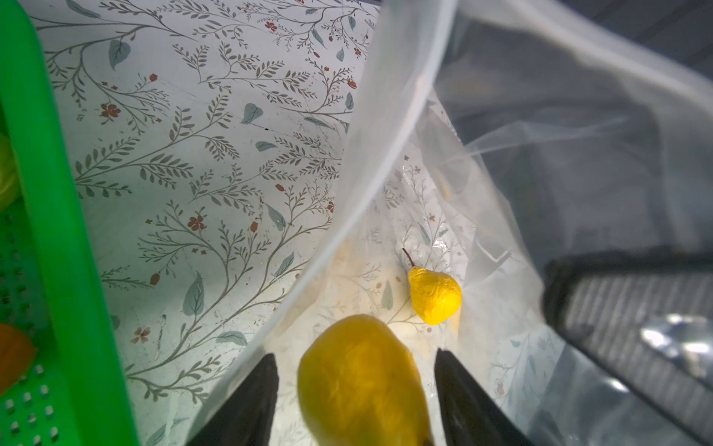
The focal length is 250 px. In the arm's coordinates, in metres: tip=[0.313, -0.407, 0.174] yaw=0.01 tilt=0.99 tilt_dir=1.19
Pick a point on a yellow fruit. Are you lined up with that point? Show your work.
Yellow fruit: at (360, 391)
Spot straight below the gripper: (354, 367)
Gap right in the image: about -0.005 m (as if seen from straight overhead; perspective puts the point's pixel right of the landing spot)
Gap up in the image: about -0.005 m
Image right, in the arm's axes = (cos(yaw), sin(yaw)) = (cos(0.01), sin(0.01)) = (1.000, 0.010)
Image up, in the arm's axes = (-sin(yaw), cos(yaw)) = (-0.010, 1.000)
Move = gap right * image right + gap up * image up = -0.005 * (1.000, 0.010) + (-0.005) * (-0.010, 1.000) = (-0.005, -0.005) m
Goal = tip + move = (0.313, -0.407) + (-0.005, -0.005) = (0.308, -0.412) m
Distance to move = sqrt((-0.005)^2 + (-0.005)^2) = 0.007 m
Lined up (within 0.02 m)? 0.007 < 0.02, so yes
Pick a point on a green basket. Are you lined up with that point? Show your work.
Green basket: at (85, 381)
Spot straight below the gripper: (354, 367)
Gap right in the image: about -0.088 m
Gap up in the image: about -0.004 m
Image right, in the arm's axes = (cos(yaw), sin(yaw)) = (cos(0.01), sin(0.01)) = (1.000, 0.010)
Image up, in the arm's axes = (-sin(yaw), cos(yaw)) = (-0.010, 1.000)
Move = gap right * image right + gap up * image up = -0.088 * (1.000, 0.010) + (-0.004) * (-0.010, 1.000) = (-0.088, -0.005) m
Goal = tip + move = (0.313, -0.407) + (-0.088, -0.005) = (0.225, -0.412) m
Distance to move = sqrt((-0.088)^2 + (-0.005)^2) = 0.088 m
Lined up (within 0.02 m)? 0.088 >= 0.02, so no
